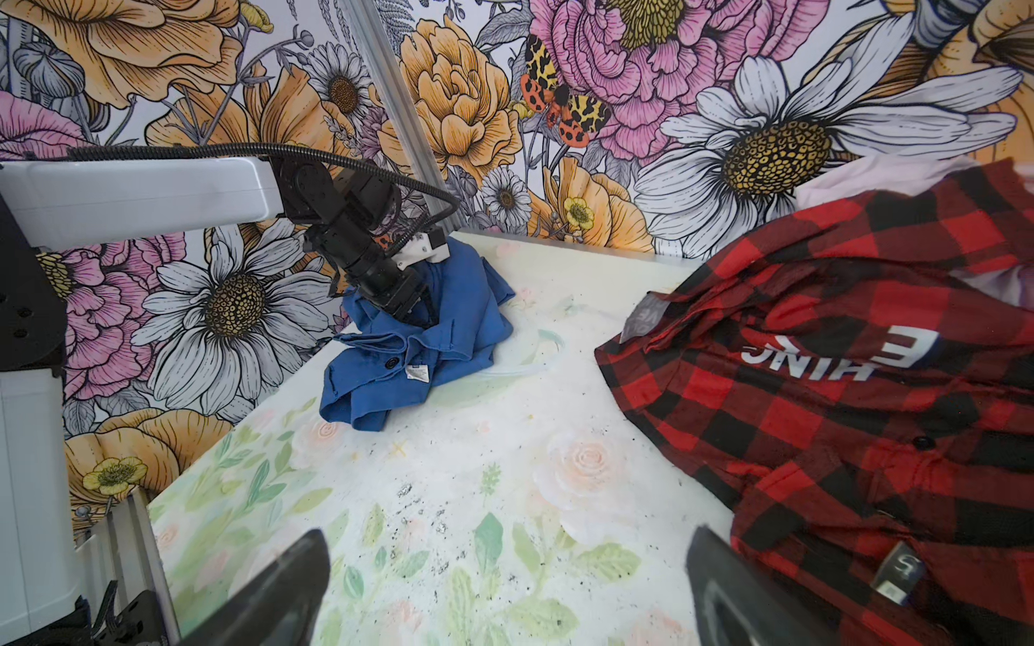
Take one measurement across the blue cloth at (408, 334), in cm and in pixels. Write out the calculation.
Actual size ≈ 31.1 cm
Opposite edges: (324, 383), (503, 280)
Size in pixels = √((503 - 324)² + (383 - 280)²) = 207 px
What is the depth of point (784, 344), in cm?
33.6
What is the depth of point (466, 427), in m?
0.46
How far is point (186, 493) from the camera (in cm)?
53.2
